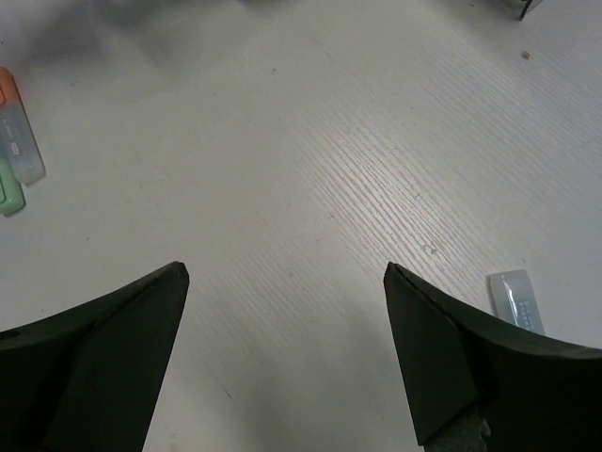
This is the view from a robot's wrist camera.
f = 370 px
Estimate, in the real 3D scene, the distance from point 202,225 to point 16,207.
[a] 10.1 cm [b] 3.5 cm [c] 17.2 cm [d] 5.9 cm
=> [c] 17.2 cm
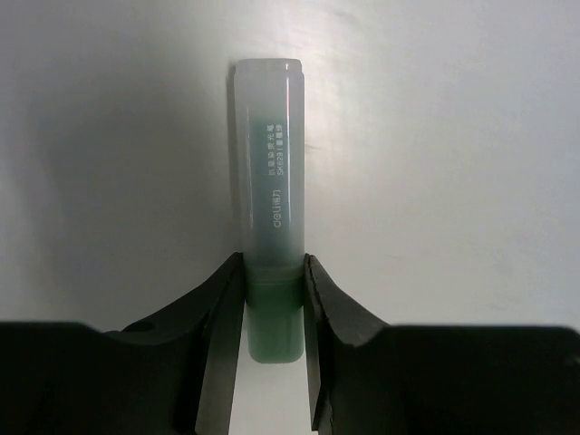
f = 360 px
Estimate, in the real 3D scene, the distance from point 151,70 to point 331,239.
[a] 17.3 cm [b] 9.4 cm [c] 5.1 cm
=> [b] 9.4 cm
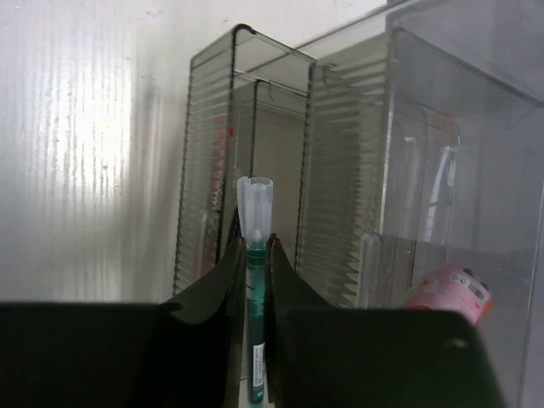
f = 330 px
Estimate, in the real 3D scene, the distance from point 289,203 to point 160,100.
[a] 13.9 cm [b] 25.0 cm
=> [a] 13.9 cm
